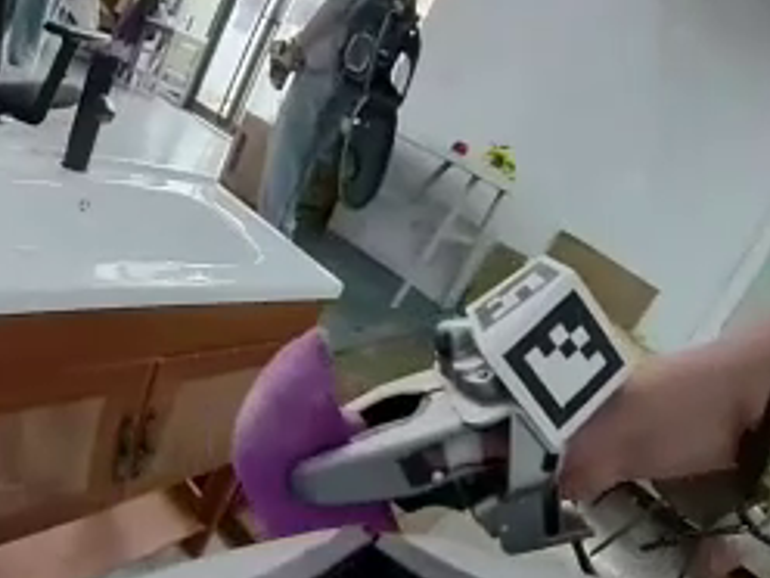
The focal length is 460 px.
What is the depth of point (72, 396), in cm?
49.2
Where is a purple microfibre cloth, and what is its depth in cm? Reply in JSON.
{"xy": [293, 414], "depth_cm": 26.1}
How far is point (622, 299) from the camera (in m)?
2.459
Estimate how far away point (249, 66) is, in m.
4.385
